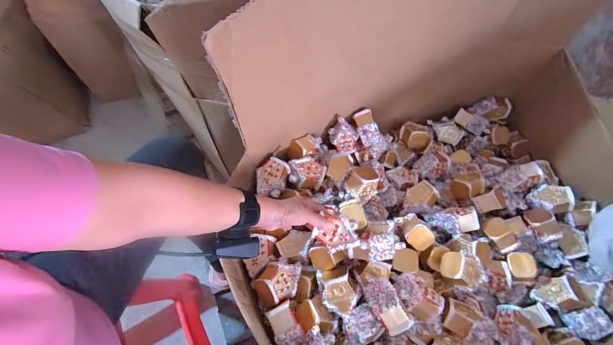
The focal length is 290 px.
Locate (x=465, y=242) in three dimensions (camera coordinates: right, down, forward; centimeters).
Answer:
(34.9, 15.4, 62.9)

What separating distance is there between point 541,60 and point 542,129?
0.182 metres

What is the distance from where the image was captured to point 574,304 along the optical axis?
1.985 feet

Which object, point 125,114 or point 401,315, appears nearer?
point 401,315

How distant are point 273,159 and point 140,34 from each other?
325 mm

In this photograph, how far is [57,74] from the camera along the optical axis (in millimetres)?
1106

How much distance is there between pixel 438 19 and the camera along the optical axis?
61.4cm

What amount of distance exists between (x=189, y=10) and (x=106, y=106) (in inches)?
41.81

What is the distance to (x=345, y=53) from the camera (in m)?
0.567

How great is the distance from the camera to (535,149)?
794 millimetres

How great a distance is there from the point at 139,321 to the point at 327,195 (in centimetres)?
77.9

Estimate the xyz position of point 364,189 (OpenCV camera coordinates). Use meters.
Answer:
(0.122, 0.037, 0.608)

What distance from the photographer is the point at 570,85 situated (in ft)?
2.269

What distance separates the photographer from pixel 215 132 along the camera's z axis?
693mm

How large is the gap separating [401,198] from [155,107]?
1.083 meters

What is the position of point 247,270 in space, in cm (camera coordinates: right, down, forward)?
(-11.6, 19.2, 56.1)

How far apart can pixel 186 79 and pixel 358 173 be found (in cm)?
40.0

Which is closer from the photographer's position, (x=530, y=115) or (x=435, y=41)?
(x=435, y=41)

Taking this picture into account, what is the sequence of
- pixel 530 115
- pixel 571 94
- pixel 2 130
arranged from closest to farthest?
pixel 571 94, pixel 530 115, pixel 2 130

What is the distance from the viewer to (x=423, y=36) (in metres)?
0.639

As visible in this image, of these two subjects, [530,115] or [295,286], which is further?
[530,115]

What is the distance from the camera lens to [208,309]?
0.912 meters

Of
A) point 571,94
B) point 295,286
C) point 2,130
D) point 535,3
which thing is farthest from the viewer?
point 2,130
